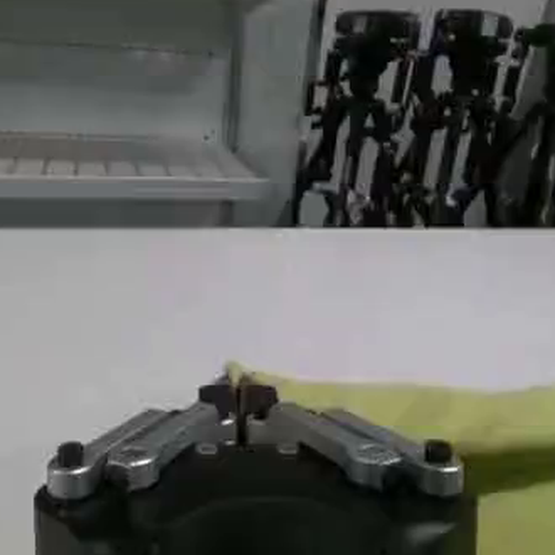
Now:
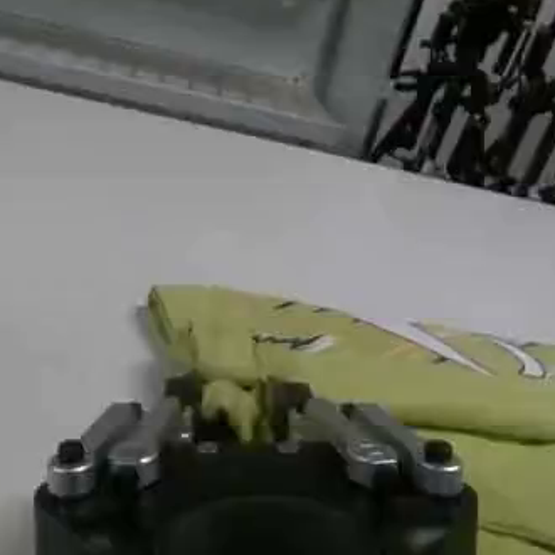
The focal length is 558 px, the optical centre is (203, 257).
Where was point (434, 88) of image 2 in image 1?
[338, 123]
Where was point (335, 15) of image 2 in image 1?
[229, 71]
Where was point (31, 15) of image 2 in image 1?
out of view
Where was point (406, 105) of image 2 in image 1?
[316, 142]
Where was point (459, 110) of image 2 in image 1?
[368, 141]
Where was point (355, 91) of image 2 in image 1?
[268, 142]
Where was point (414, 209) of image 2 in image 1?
[380, 273]
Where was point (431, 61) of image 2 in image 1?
[329, 98]
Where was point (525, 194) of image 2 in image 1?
[441, 203]
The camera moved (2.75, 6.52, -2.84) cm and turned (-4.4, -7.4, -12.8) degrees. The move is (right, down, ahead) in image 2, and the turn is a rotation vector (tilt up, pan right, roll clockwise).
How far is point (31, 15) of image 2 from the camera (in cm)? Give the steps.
Same point in image 1: out of view, so can't triangulate
Estimated depth: about 129.1 cm
